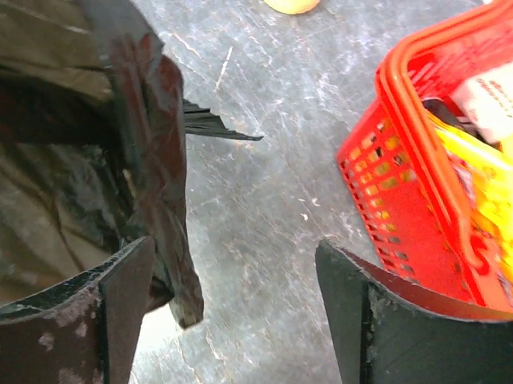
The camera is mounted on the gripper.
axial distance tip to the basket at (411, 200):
10.0 cm
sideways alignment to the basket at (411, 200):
15.1 cm to the right
